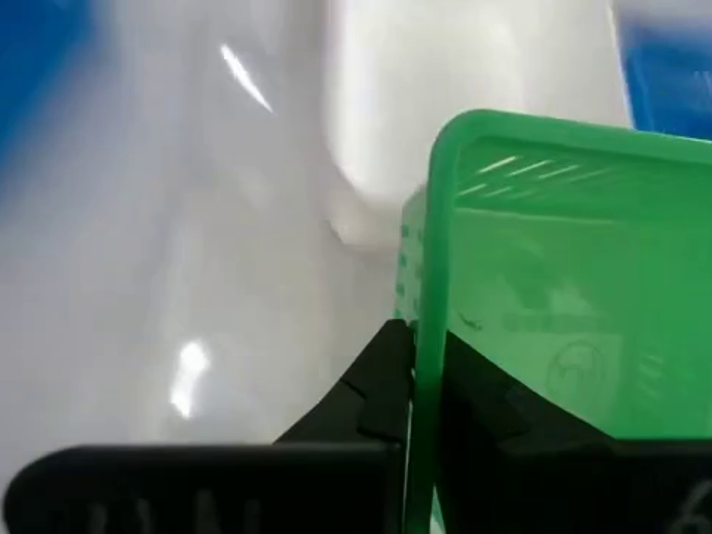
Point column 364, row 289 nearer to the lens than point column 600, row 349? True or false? False
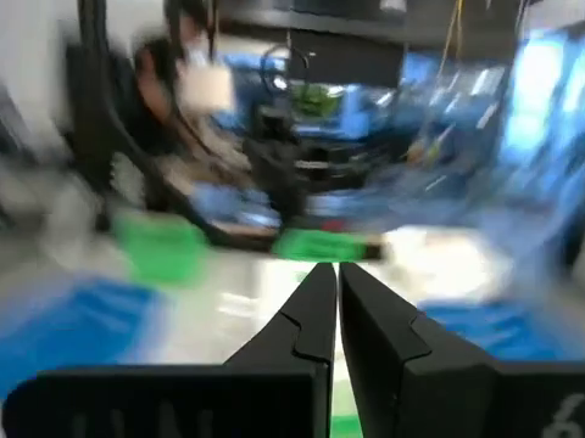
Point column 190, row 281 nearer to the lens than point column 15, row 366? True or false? False
